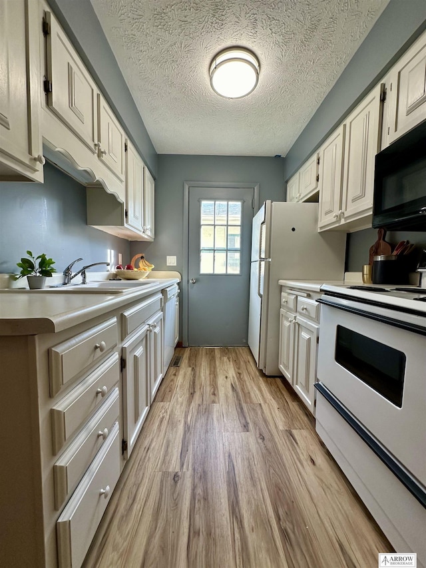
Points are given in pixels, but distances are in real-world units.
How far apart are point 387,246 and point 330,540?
160 centimetres

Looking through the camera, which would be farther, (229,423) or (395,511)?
(229,423)

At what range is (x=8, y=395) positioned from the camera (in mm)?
551

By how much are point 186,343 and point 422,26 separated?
3.08 m

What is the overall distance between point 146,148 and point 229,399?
250 cm

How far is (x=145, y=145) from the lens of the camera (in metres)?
2.48

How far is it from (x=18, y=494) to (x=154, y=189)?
9.80 feet

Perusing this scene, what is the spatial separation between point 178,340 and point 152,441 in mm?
1697

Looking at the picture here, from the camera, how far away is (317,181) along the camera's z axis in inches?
88.1

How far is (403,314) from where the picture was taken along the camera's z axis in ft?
2.64

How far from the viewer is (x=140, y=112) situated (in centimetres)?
223

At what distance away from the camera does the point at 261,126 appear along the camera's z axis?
241cm

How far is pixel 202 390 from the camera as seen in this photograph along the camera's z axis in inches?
79.9

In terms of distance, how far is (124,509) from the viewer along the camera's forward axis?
1021 mm

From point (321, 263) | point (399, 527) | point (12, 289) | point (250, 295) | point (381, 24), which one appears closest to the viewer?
point (399, 527)

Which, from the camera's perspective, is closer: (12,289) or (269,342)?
(12,289)

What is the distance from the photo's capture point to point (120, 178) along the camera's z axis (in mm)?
1844

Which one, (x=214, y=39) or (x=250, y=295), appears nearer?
(x=214, y=39)

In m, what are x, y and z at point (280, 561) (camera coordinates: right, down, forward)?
(0.24, 0.97, 0.85)

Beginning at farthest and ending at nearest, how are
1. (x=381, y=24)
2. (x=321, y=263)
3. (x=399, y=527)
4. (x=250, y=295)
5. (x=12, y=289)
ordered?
(x=250, y=295)
(x=321, y=263)
(x=381, y=24)
(x=12, y=289)
(x=399, y=527)

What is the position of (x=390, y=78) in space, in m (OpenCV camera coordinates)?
(0.96, -1.11, 1.32)

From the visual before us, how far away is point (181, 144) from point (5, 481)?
3.06 metres

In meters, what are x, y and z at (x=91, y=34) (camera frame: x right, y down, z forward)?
(-0.64, -1.32, 1.29)
